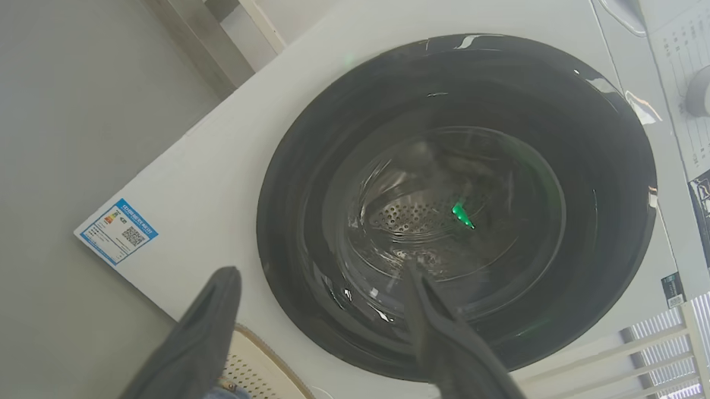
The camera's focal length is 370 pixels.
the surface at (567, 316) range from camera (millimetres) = 503
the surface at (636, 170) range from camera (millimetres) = 404
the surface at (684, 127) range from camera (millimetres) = 410
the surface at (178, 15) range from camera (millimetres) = 904
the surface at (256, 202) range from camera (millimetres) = 453
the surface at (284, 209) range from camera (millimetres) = 430
